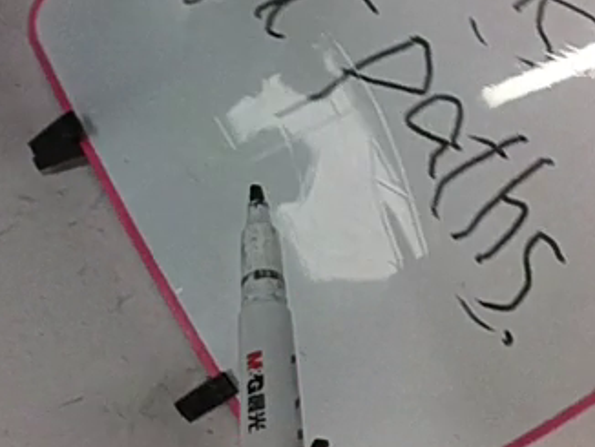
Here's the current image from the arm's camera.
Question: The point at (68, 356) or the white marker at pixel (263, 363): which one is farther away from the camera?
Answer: the point at (68, 356)

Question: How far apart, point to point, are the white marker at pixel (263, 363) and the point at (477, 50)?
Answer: approximately 221 millimetres

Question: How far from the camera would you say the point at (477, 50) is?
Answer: approximately 278 millimetres

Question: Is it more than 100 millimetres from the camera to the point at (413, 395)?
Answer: yep

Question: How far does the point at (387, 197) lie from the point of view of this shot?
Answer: approximately 290 millimetres

